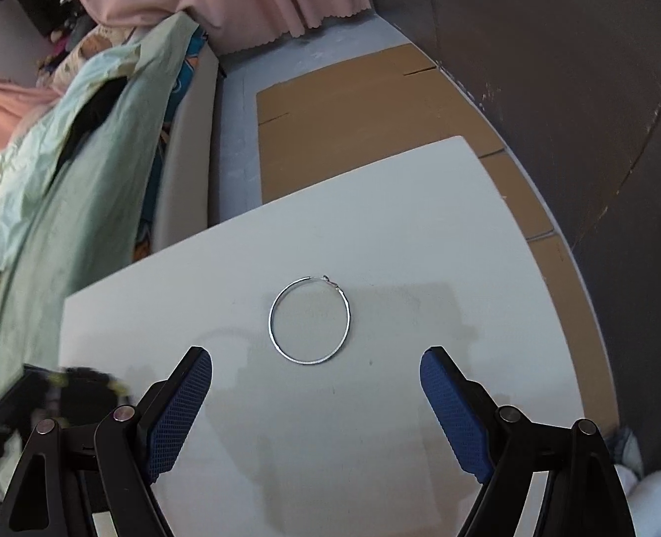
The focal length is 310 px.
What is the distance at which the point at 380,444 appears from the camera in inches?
5.28

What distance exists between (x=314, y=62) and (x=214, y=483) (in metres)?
1.345

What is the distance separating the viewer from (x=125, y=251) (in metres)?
0.402

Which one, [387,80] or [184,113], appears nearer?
[184,113]

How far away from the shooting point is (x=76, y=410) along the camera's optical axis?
144 mm

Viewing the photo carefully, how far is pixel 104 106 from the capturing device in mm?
474

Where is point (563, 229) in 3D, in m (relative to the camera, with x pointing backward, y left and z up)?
(-0.531, -0.520, 0.087)

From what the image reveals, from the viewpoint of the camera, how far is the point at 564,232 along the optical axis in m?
0.529

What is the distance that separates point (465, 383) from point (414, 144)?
0.770 m

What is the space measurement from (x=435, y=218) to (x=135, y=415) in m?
0.171

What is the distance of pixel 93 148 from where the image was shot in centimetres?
43.8

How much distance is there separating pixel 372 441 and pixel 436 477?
0.039 m

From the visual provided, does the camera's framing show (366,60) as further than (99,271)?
Yes

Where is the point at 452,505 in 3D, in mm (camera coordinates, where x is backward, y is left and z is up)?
(-109, -63, -117)

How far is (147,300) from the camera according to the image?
0.714ft

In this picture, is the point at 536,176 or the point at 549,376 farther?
the point at 536,176

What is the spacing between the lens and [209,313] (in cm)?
19.4
